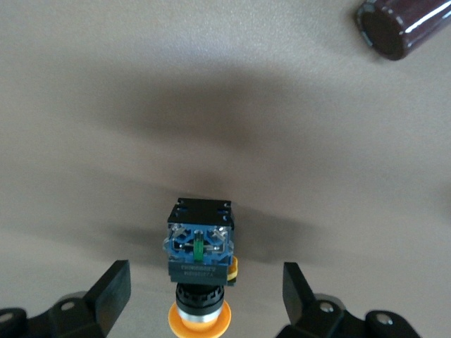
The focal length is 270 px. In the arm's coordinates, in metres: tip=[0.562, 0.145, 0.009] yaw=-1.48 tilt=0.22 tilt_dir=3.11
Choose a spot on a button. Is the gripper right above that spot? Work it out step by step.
Button: pixel (201, 260)
Where the gripper would land: (209, 269)
Gap right in the picture ≈ -0.003 m
Gap up in the picture ≈ 0.016 m
Picture right, in the arm's axes = (cos(yaw), sin(yaw)) = (cos(-1.48), sin(-1.48)) = (0.091, -0.996)
Picture up, in the arm's axes = (-sin(yaw), cos(yaw)) = (0.996, 0.091)
Move = gap right × picture right + gap up × picture up = -0.003 × (0.091, -0.996) + 0.016 × (0.996, 0.091) = (0.016, 0.004) m
Goal = tip + move = (0.562, 0.145) + (0.016, 0.004) = (0.578, 0.149) m
Distance to move = √(0.016² + 0.004²) = 0.016 m
Lined up (within 0.02 m)? 0.016 < 0.02, so yes
